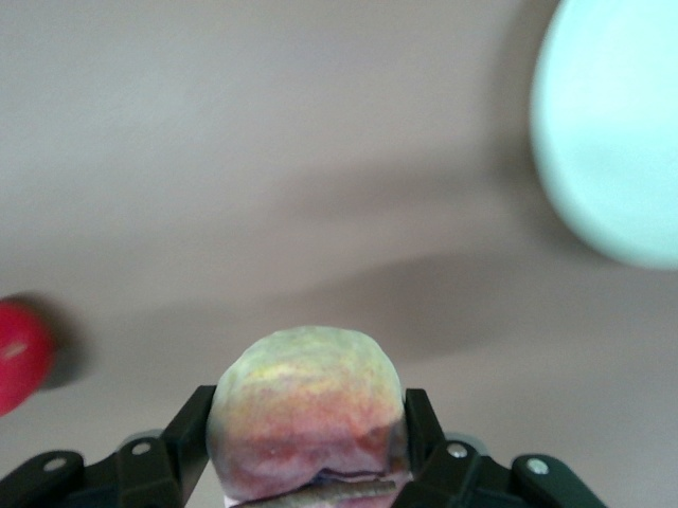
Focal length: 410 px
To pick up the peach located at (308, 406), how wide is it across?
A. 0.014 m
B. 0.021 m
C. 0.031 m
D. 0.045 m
D
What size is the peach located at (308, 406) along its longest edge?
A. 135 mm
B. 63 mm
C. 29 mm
B
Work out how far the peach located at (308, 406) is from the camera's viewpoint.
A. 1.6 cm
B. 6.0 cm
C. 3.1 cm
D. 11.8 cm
D
